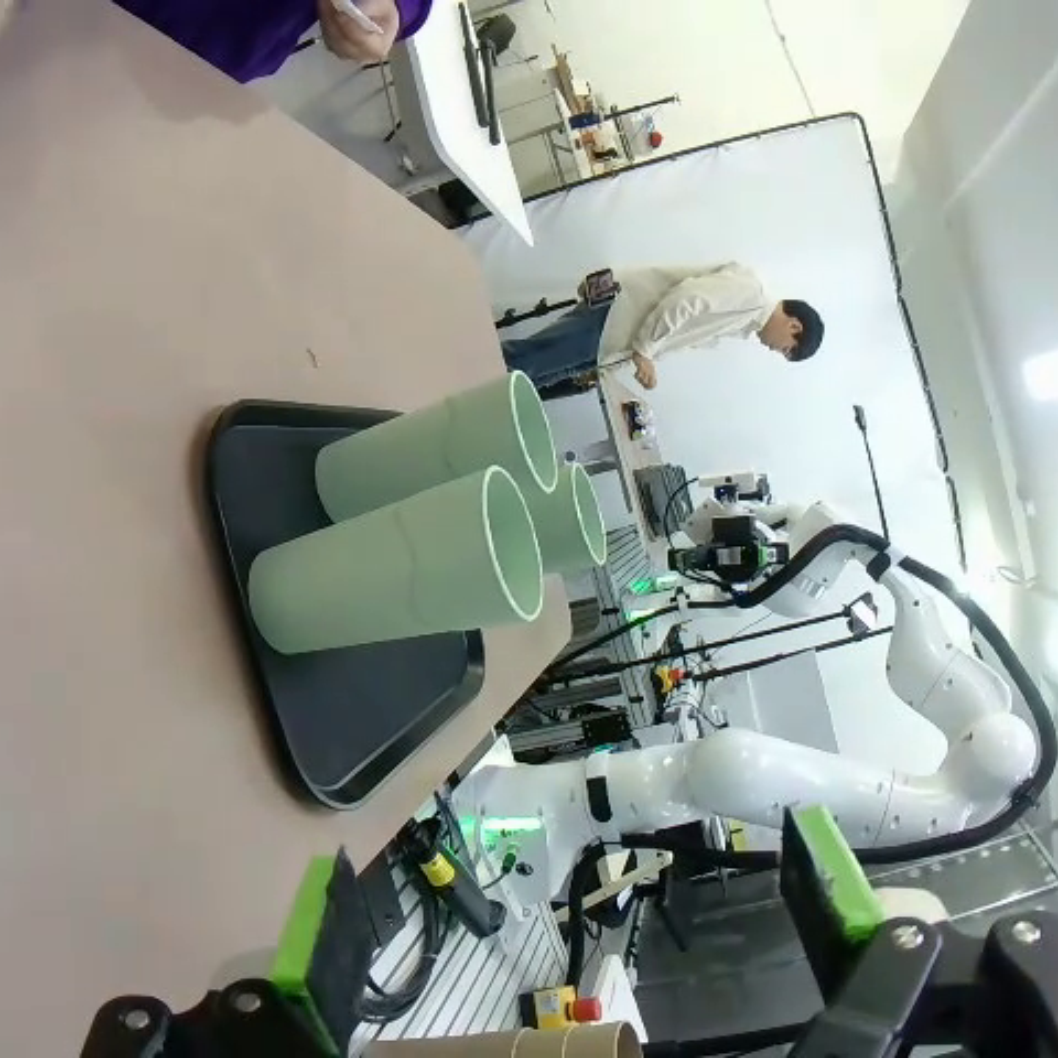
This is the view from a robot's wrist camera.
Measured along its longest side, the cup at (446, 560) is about 17 centimetres.
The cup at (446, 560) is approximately 7 centimetres in width.
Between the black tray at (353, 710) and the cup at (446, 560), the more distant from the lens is the black tray.
